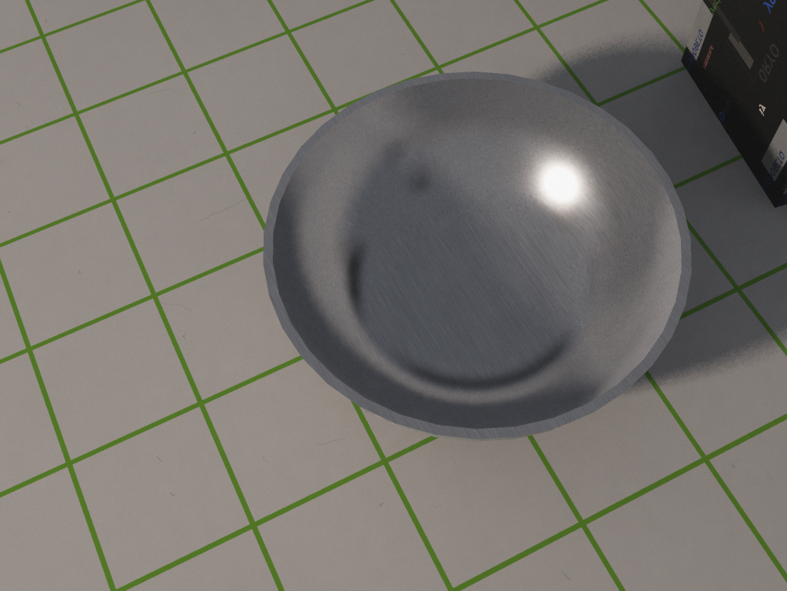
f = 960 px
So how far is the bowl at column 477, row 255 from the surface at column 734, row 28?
about 12.1 centimetres

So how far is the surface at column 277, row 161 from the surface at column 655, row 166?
about 14.1 centimetres

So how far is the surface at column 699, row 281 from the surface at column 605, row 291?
about 3.9 centimetres

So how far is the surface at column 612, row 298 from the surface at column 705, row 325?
about 3.7 centimetres

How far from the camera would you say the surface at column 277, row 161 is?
about 36.6 centimetres

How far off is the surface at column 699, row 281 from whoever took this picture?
about 33.7 centimetres

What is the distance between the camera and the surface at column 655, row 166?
about 30.8 centimetres

